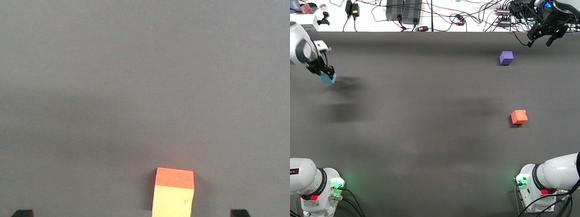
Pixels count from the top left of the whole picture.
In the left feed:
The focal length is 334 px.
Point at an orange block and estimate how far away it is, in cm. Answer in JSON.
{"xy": [173, 197], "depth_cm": 50.7}
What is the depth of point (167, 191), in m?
0.505
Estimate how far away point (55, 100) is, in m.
0.547
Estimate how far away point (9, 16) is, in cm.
51.7
